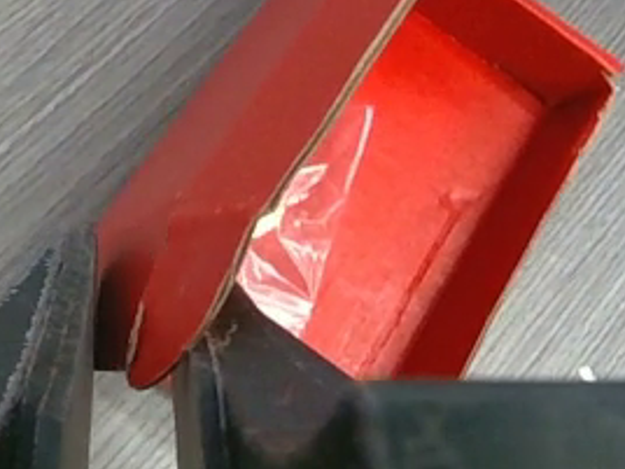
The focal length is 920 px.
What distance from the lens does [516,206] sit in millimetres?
240

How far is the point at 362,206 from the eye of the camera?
0.234 metres

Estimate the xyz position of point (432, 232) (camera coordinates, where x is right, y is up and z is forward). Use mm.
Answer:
(29, 1, 240)

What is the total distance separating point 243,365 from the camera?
0.297 ft

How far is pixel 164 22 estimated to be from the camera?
0.229 m

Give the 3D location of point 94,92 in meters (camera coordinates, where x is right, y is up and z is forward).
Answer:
(-0.053, 0.035, 0.219)

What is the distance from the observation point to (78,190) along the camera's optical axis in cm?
21.2

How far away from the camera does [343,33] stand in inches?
4.71

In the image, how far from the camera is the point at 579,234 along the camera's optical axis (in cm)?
25.8

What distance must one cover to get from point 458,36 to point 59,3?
0.107 m

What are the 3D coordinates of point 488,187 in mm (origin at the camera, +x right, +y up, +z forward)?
(45, 13, 248)

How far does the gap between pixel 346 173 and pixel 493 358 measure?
0.191ft

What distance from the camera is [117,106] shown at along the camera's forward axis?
220 mm

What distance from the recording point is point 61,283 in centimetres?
11.3

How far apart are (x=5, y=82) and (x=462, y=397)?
0.196 meters

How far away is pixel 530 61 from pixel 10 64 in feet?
0.443

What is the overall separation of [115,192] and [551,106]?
121 mm

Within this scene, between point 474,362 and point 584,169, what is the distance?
64 millimetres

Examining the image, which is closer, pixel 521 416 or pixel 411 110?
pixel 521 416
